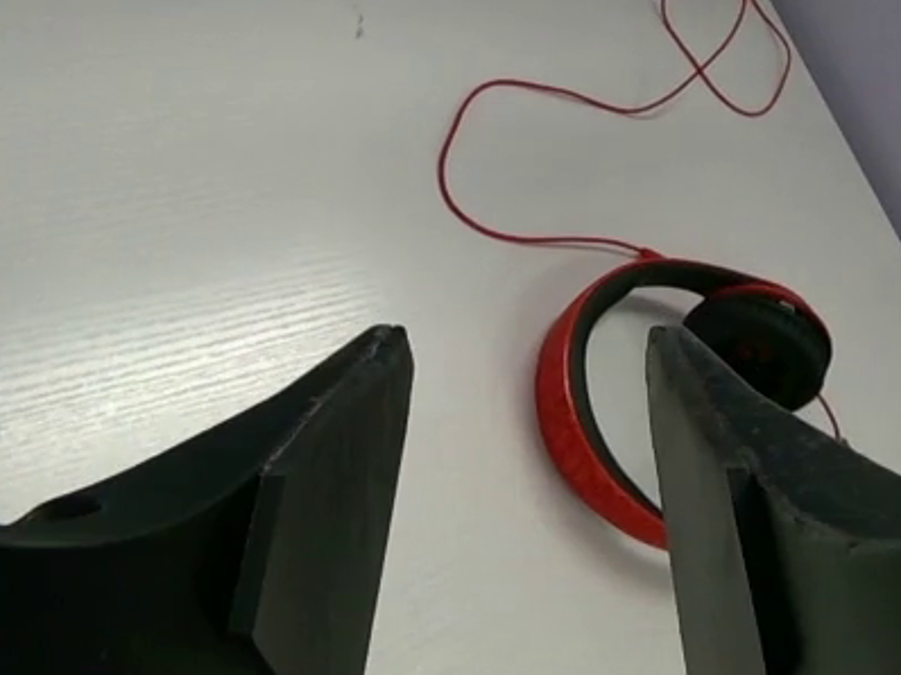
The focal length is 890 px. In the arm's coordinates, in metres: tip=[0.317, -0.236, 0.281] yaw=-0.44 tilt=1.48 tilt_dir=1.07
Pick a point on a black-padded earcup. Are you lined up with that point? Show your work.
Black-padded earcup: at (761, 334)
Spot straight below the gripper: (155, 604)
Offset right in the image ≈ 0.280 m
Offset up in the image ≈ 0.164 m
Image right, in the arm's axes = (cos(yaw), sin(yaw)) = (cos(-0.44), sin(-0.44)) = (0.905, -0.426)
Image up, in the arm's axes = (-sin(yaw), cos(yaw)) = (0.426, 0.905)
Move = offset right × image right + offset up × image up = 0.280 × (0.905, -0.426) + 0.164 × (0.426, 0.905) = (0.323, 0.029) m
New position = tip + move = (0.317, -0.236) + (0.323, 0.029) = (0.640, -0.207) m
Distance to move = √(0.323² + 0.029²) = 0.324 m
Lined up (within 0.02 m)? 0.324 ≥ 0.02, so no
